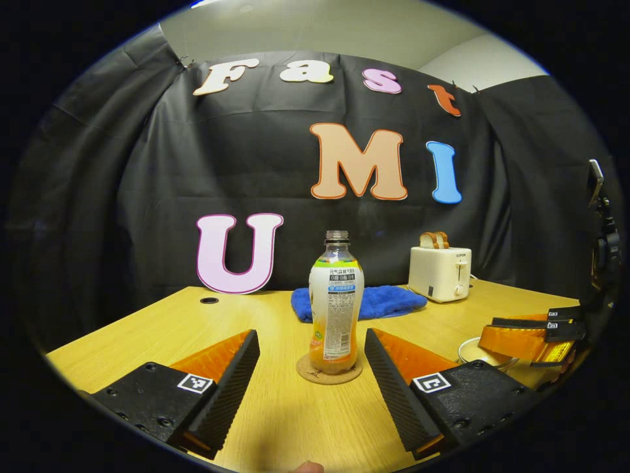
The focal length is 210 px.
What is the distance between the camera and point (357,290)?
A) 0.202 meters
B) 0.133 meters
A
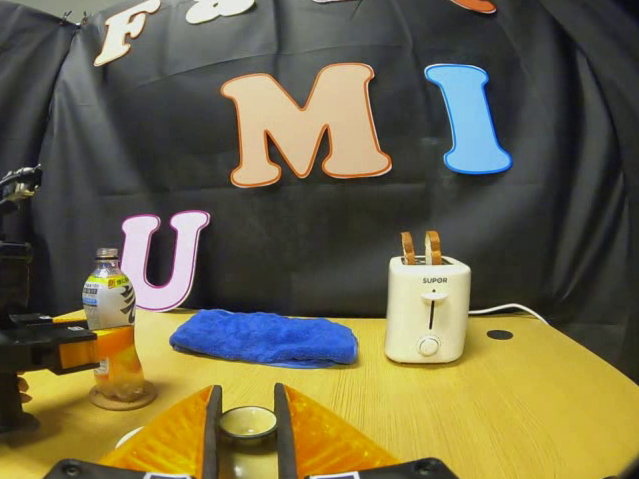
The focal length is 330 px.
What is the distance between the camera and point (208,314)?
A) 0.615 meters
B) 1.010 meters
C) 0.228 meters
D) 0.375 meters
A
